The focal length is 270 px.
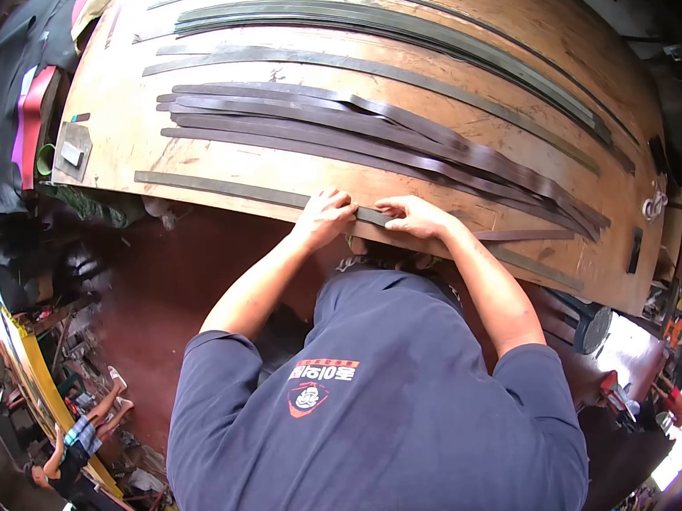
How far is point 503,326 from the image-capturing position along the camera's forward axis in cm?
33.7

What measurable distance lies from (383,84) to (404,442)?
60.6 cm

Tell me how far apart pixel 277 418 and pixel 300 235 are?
33.9cm

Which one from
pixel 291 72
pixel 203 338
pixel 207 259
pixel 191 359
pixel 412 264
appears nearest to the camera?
pixel 191 359

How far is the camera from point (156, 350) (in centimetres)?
180.1

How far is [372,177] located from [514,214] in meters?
0.362

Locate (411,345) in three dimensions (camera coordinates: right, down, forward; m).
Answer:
(0.080, 0.101, 0.286)

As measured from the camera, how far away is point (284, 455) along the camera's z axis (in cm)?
16.3

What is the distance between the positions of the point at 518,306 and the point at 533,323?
3.9cm

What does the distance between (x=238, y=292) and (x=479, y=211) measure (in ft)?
1.710

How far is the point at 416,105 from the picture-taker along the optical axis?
49.7 centimetres

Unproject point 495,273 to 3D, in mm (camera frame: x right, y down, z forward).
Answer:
(233, 26, 360)

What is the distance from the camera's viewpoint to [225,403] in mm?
219

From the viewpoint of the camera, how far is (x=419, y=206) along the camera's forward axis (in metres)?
0.454

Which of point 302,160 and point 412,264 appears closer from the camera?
point 302,160

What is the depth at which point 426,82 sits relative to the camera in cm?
48.4

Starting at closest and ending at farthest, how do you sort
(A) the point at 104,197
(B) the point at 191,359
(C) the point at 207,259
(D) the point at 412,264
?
(B) the point at 191,359 → (A) the point at 104,197 → (D) the point at 412,264 → (C) the point at 207,259

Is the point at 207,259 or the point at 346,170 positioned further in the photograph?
the point at 207,259

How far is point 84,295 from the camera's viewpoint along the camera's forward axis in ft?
5.213

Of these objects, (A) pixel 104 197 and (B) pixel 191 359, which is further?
(A) pixel 104 197

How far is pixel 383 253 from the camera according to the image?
54.90 inches

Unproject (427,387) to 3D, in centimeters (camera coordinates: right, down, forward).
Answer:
(8.5, 12.9, 23.1)

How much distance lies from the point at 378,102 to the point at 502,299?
0.443 metres
